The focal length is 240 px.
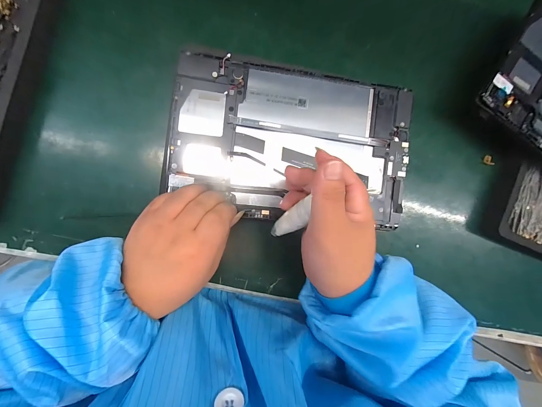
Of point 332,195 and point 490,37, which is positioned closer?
point 332,195

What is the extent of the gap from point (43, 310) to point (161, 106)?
201mm

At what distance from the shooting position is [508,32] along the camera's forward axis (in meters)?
0.25

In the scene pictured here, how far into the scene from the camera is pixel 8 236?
232mm

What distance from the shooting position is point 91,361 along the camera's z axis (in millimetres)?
155

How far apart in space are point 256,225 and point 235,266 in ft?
0.17

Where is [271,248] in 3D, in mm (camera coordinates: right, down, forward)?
(0, 52, 279)

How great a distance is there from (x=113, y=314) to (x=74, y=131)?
0.601ft

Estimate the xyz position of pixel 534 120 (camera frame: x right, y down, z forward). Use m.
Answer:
(0.272, -0.086, 0.252)

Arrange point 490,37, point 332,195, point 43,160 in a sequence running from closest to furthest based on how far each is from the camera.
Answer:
point 332,195 < point 43,160 < point 490,37

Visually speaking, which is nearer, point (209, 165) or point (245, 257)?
point (209, 165)

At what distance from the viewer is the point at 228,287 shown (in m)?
0.27

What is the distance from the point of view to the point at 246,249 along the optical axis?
27.6 cm

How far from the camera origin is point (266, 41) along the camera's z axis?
26.4cm

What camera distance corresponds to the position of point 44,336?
14.7cm

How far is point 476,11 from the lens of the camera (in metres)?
0.27

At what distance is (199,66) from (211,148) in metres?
0.08

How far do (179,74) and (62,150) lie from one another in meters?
0.14

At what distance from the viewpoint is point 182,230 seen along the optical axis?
188mm

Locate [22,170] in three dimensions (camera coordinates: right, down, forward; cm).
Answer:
(-22.9, -3.0, 22.5)

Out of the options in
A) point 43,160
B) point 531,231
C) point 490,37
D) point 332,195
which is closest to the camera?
point 332,195

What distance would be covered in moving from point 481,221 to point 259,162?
283mm

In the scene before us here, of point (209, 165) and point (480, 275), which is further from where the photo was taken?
point (480, 275)
